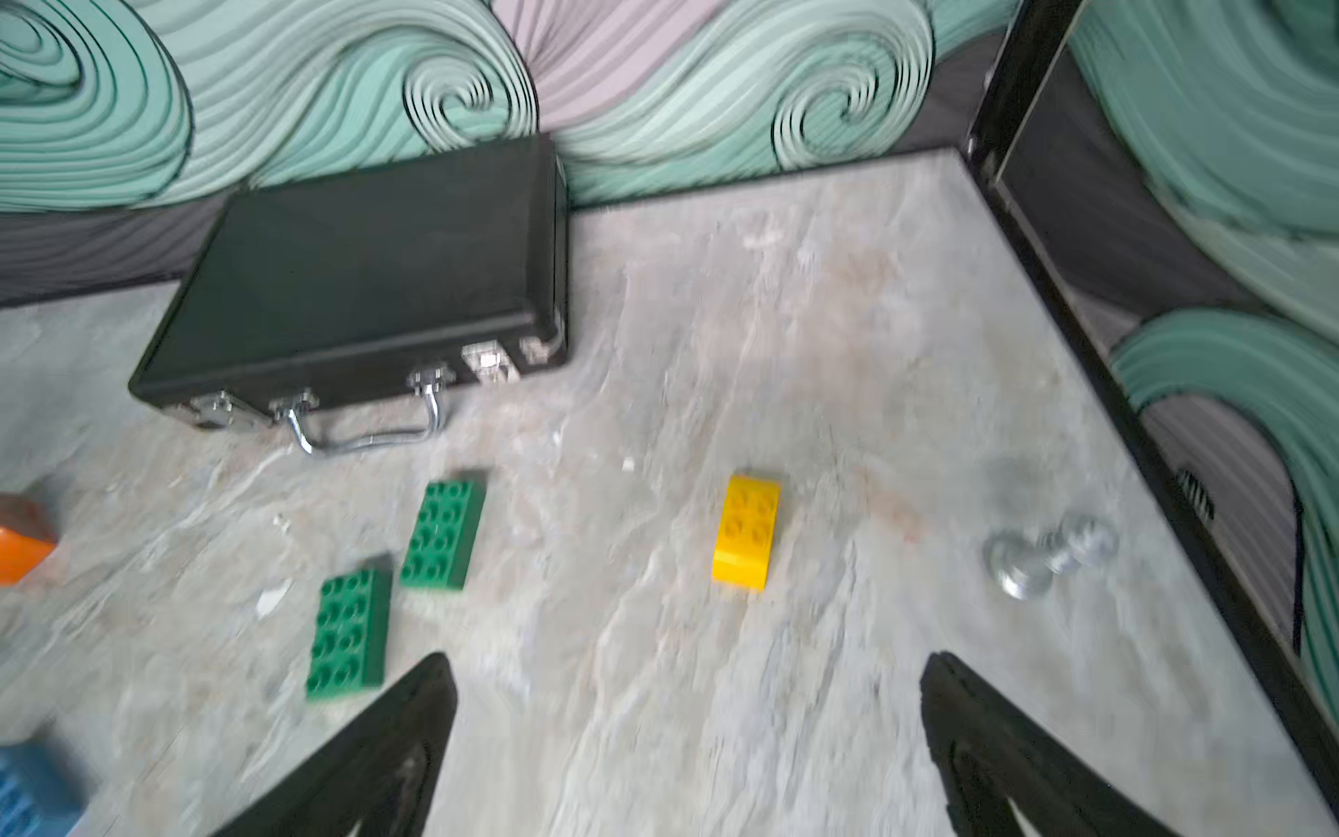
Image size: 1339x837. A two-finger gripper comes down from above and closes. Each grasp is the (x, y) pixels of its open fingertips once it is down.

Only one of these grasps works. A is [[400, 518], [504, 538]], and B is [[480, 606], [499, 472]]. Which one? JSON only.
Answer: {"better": "A", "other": "misses"}

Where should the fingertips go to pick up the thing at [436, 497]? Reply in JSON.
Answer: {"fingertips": [[443, 610], [465, 476]]}

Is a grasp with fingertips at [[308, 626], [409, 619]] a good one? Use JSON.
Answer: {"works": true}

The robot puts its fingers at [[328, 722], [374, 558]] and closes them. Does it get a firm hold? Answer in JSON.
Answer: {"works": true}

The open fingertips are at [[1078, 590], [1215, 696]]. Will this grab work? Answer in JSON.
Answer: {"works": false, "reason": "finger_hits_object"}

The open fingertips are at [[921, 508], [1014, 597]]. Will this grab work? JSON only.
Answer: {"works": false, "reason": "misses"}

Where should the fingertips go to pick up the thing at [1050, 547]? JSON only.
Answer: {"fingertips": [[1005, 510], [1121, 597]]}

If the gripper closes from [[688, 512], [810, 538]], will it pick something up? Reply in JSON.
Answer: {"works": true}

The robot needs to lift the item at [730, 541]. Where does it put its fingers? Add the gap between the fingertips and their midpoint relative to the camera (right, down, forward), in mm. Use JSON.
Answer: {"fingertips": [[704, 522], [789, 543]], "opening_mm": 53, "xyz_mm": [40, 69, 293]}

